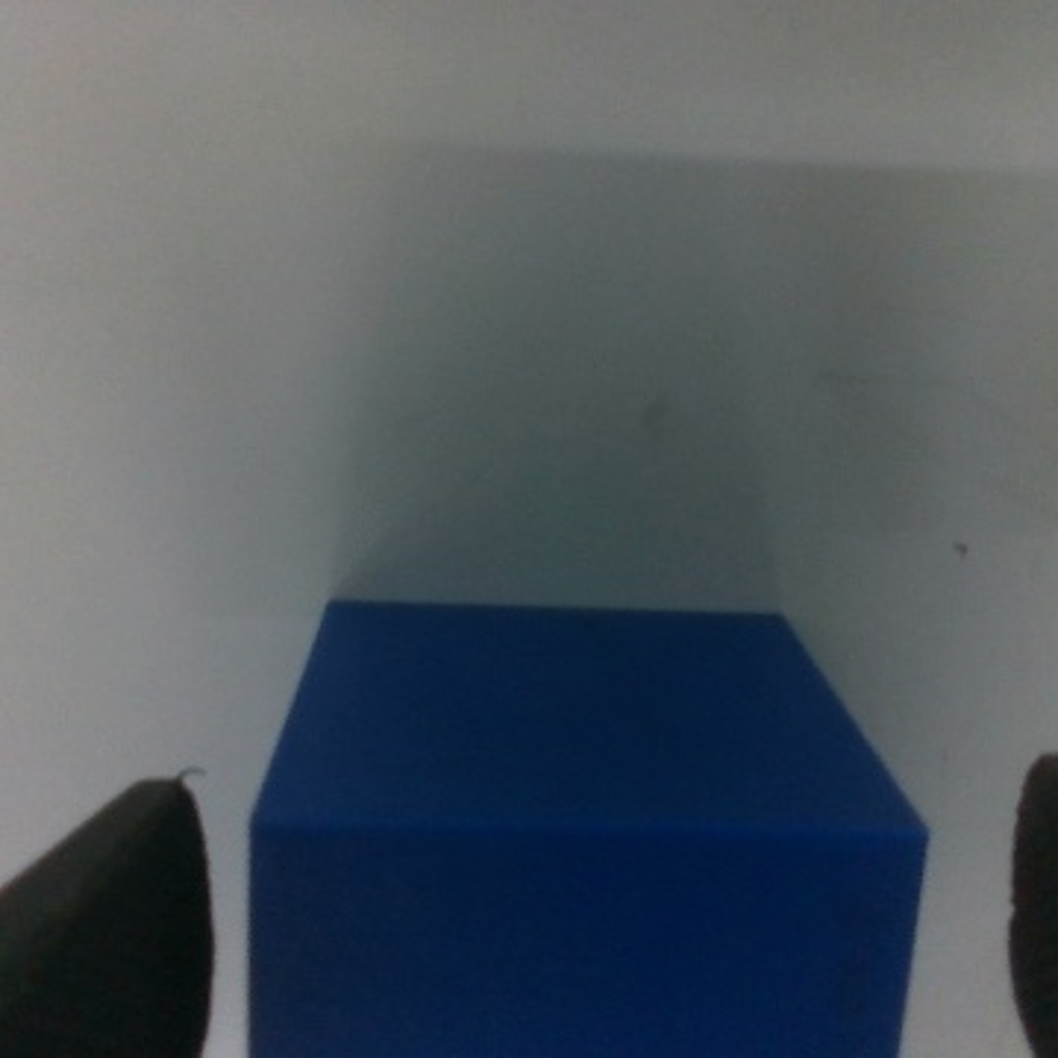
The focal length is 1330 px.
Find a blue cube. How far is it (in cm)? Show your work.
Location: (580, 839)
Edges: (251, 830), (924, 830)
Apparent size = 924 - 251 = 673 px
Actual size ~ 5.5 cm
Distance = focal length * actual size / apparent size = 1330 * 5.5 / 673 = 10.9 cm
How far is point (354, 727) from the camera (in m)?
0.120
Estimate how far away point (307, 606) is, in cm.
14.5
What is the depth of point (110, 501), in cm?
14.0
